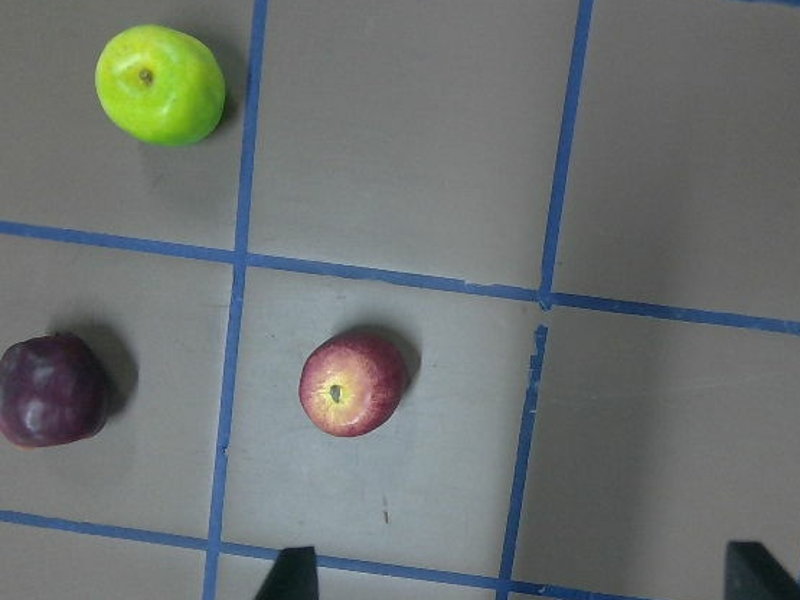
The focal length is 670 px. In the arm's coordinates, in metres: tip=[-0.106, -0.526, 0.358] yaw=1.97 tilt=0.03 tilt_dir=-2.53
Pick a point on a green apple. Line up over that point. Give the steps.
Green apple: at (160, 82)
Going straight down, the gripper lands at: (488, 354)
Gap right in the image ~ -0.215 m
Gap up in the image ~ 0.195 m
Image right, in the arm's axes = (cos(yaw), sin(yaw)) = (cos(1.97), sin(1.97)) = (-0.389, 0.921)
Image up, in the arm's axes = (-sin(yaw), cos(yaw)) = (-0.921, -0.389)
Move = gap right * image right + gap up * image up = -0.215 * (-0.389, 0.921) + 0.195 * (-0.921, -0.389) = (-0.096, -0.274) m
Goal = tip + move = (-0.106, -0.526) + (-0.096, -0.274) = (-0.202, -0.800) m
Length of the move = sqrt((-0.096)**2 + (-0.274)**2) = 0.290 m
Already lined up (within 0.02 m)? 0.290 >= 0.02, so no
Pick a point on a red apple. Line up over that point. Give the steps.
Red apple: at (352, 385)
Going straight down, the gripper lands at: (488, 354)
Gap right in the image ~ -0.097 m
Gap up in the image ~ -0.012 m
Image right, in the arm's axes = (cos(yaw), sin(yaw)) = (cos(1.97), sin(1.97)) = (-0.389, 0.921)
Image up, in the arm's axes = (-sin(yaw), cos(yaw)) = (-0.921, -0.389)
Move = gap right * image right + gap up * image up = -0.097 * (-0.389, 0.921) + (-0.012) * (-0.921, -0.389) = (0.049, -0.085) m
Goal = tip + move = (-0.106, -0.526) + (0.049, -0.085) = (-0.057, -0.611) m
Length of the move = sqrt(0.049**2 + (-0.085)**2) = 0.098 m
Already lined up (within 0.02 m)? 0.098 >= 0.02, so no
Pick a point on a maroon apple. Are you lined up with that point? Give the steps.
Maroon apple: at (51, 391)
Going straight down, the gripper lands at: (488, 354)
Gap right in the image ~ -0.313 m
Gap up in the image ~ -0.013 m
Image right, in the arm's axes = (cos(yaw), sin(yaw)) = (cos(1.97), sin(1.97)) = (-0.389, 0.921)
Image up, in the arm's axes = (-sin(yaw), cos(yaw)) = (-0.921, -0.389)
Move = gap right * image right + gap up * image up = -0.313 * (-0.389, 0.921) + (-0.013) * (-0.921, -0.389) = (0.134, -0.283) m
Goal = tip + move = (-0.106, -0.526) + (0.134, -0.283) = (0.028, -0.809) m
Length of the move = sqrt(0.134**2 + (-0.283)**2) = 0.313 m
Lined up (within 0.02 m)? 0.313 >= 0.02, so no
